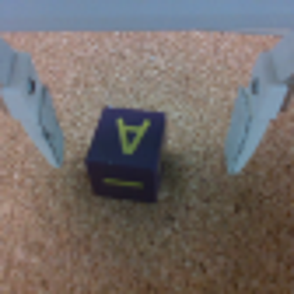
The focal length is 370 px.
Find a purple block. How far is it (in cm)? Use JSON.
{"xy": [124, 159], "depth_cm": 16.9}
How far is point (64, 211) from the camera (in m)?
0.192
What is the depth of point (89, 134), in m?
0.221
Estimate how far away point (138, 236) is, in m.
0.182
